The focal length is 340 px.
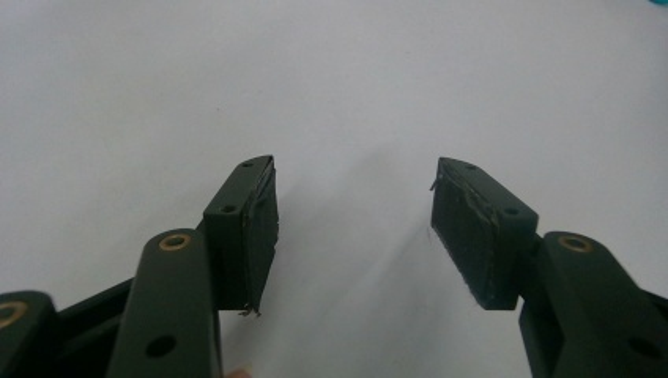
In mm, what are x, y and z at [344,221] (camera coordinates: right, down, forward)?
(4, 12, 124)

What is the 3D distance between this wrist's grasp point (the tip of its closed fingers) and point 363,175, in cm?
2.3

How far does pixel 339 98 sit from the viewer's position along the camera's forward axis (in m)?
0.14

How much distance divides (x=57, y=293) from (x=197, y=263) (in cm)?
7.6

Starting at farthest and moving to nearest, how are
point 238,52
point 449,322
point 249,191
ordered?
point 238,52
point 449,322
point 249,191

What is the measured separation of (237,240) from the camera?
0.238ft

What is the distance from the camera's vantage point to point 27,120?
12.1 centimetres

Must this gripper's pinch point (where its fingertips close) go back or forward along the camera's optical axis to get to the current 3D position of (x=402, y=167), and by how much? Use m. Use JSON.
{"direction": "forward", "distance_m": 0.025}

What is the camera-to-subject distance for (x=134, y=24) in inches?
5.44

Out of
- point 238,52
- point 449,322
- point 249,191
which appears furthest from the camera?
point 238,52

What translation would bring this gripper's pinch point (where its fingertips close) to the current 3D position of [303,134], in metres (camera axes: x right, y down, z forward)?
(-0.017, -0.016, 0.025)

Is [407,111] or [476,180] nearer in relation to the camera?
[476,180]

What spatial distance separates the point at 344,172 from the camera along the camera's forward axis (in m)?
0.13

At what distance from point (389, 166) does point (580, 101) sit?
97mm

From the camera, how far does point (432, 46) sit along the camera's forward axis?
152mm

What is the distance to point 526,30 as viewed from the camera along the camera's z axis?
162 mm

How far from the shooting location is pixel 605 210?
0.453 feet

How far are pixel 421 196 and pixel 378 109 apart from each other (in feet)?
0.13

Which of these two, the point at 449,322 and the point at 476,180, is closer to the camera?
the point at 476,180

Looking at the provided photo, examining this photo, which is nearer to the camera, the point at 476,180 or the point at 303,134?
the point at 476,180

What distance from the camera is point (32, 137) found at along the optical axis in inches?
4.72

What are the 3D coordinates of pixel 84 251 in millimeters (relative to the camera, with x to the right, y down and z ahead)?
(-82, 20, 111)

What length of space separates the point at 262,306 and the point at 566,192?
0.13m

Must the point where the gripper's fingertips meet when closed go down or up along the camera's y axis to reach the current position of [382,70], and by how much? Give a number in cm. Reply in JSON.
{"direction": "up", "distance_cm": 4.6}

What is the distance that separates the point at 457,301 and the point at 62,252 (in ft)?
0.44

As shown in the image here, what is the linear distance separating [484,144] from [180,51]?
0.13 meters

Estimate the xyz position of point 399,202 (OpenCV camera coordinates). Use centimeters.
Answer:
(2.4, 0.5, 12.9)
